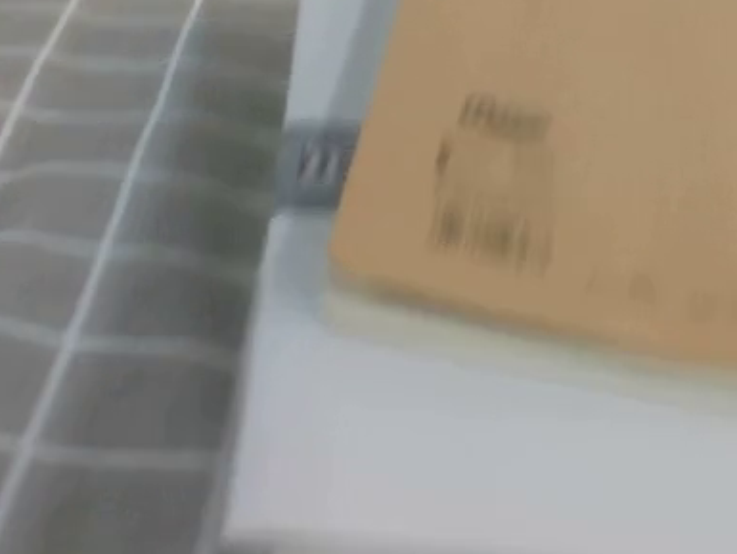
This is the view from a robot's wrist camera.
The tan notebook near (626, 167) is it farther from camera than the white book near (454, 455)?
yes
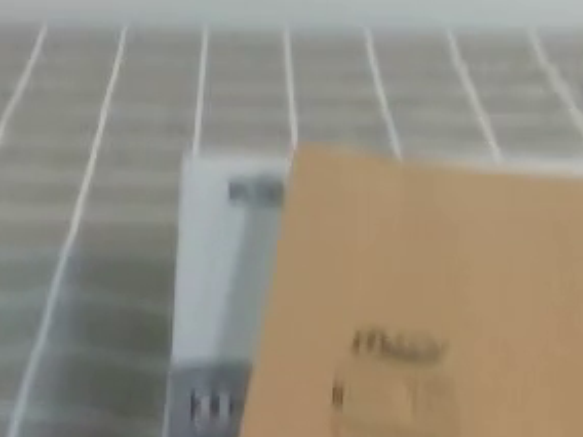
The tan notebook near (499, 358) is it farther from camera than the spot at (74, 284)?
no
